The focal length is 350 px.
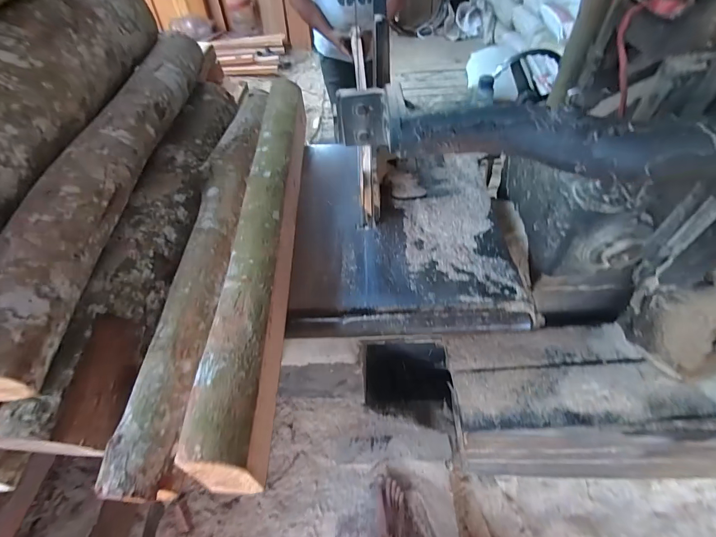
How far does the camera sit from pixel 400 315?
2.572 feet

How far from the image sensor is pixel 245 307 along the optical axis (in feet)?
2.063

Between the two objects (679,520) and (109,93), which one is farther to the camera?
(679,520)

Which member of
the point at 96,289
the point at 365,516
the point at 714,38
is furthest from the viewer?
the point at 365,516

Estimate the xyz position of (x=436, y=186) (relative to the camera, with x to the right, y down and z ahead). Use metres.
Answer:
(0.235, -0.246, 1.041)

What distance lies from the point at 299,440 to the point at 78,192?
1.092 metres

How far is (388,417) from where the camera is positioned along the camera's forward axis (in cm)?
139.7

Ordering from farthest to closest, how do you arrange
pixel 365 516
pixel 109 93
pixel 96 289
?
pixel 365 516, pixel 109 93, pixel 96 289

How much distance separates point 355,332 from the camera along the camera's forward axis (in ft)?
2.530

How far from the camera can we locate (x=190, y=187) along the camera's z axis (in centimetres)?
93.1

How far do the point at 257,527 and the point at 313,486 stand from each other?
8.43 inches

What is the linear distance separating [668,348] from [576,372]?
19.8 centimetres

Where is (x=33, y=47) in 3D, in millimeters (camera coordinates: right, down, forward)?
(-646, -441, 695)

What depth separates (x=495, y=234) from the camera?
901mm

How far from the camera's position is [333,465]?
1.296 m

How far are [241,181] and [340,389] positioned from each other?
0.829 m

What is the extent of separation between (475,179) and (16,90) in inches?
40.83

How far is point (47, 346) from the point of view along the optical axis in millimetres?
548

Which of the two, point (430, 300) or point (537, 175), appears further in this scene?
point (537, 175)

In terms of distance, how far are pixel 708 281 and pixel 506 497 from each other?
3.313ft

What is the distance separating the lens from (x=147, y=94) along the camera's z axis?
867 millimetres

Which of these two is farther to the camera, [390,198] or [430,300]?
[390,198]

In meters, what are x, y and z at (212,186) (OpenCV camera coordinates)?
(-0.363, -0.204, 0.870)
